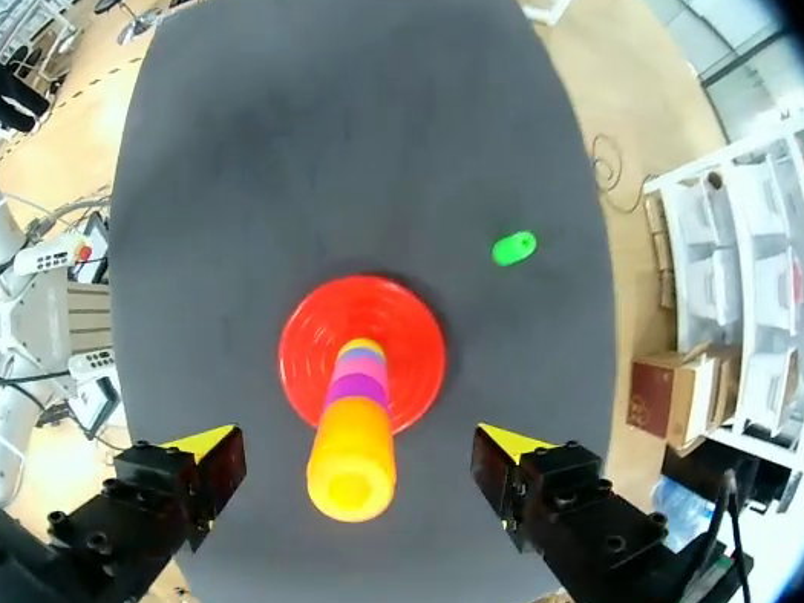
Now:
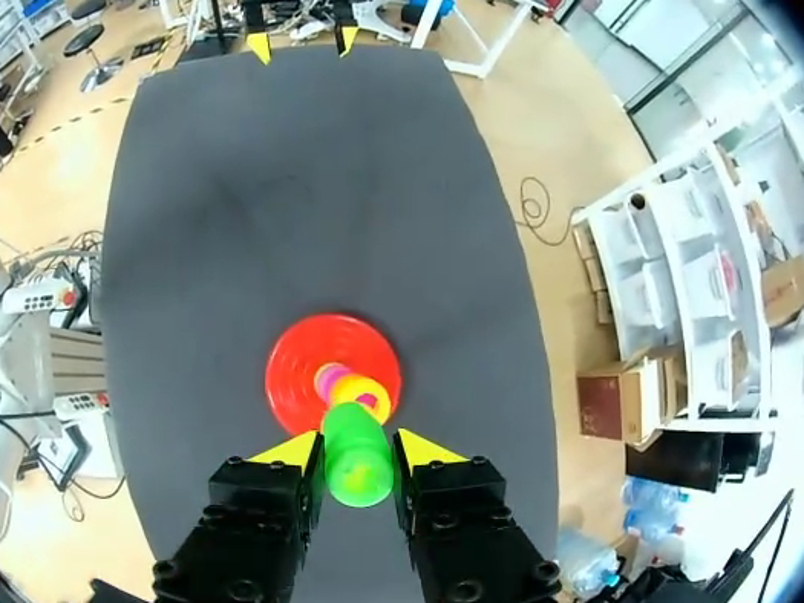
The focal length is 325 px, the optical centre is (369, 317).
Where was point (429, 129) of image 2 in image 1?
[496, 61]
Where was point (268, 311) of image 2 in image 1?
[289, 267]
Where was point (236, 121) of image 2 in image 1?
[262, 50]
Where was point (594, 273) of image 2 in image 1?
[662, 250]
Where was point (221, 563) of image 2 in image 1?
on the gripper
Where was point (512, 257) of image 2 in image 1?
[591, 224]
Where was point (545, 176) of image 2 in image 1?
[619, 136]
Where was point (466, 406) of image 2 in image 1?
[517, 400]
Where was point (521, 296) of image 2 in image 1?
[598, 272]
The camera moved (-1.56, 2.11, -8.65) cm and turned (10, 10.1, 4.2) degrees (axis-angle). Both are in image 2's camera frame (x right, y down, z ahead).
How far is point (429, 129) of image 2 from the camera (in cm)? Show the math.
In image 1: (496, 61)
Lens distortion: too large to triangulate
Depth ~ 49.8 cm
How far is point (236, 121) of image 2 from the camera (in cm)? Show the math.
In image 1: (262, 50)
Lens distortion: too large to triangulate
Depth ~ 44.3 cm
